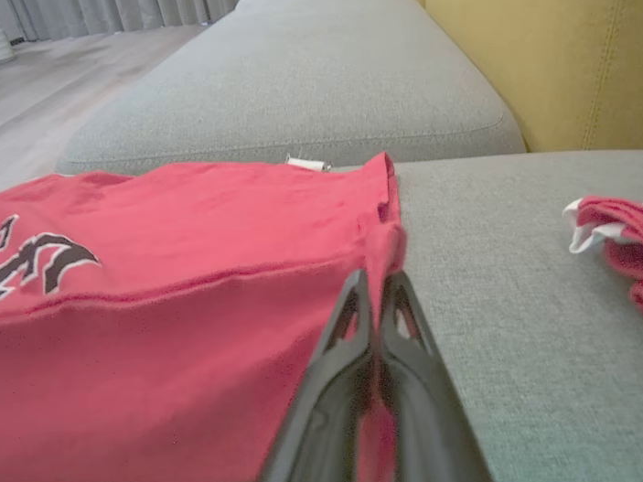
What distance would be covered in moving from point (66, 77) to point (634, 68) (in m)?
2.542

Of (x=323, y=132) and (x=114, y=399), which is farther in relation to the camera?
(x=323, y=132)

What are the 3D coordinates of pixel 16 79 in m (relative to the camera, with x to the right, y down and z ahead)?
(-1.528, -0.817, 2.424)

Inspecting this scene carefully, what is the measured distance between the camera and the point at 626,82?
39.0cm

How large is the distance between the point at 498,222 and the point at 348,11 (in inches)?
33.65

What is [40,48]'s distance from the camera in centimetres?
314.0

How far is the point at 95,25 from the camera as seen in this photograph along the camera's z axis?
131.15 inches

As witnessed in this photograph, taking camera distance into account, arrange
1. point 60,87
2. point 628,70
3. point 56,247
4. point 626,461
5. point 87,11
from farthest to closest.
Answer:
point 87,11 → point 60,87 → point 628,70 → point 56,247 → point 626,461

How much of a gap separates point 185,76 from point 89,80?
1920 mm

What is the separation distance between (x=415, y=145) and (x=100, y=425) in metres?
0.400

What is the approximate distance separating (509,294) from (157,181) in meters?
0.238

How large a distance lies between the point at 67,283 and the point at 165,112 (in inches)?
15.19

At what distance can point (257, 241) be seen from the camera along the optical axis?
0.730ft

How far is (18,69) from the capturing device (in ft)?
8.714

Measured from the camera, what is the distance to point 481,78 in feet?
1.895

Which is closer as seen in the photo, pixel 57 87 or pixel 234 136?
pixel 234 136

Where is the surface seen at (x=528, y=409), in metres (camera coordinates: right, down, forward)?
(0.069, 0.056, 0.142)

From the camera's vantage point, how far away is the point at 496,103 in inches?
19.79

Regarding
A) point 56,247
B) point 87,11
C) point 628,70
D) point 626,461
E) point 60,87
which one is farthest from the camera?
point 87,11

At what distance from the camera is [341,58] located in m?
0.623

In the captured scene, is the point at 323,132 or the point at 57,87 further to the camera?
the point at 57,87

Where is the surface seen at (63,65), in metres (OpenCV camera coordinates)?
(-1.383, -0.948, 2.582)

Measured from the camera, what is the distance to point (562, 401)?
0.142m
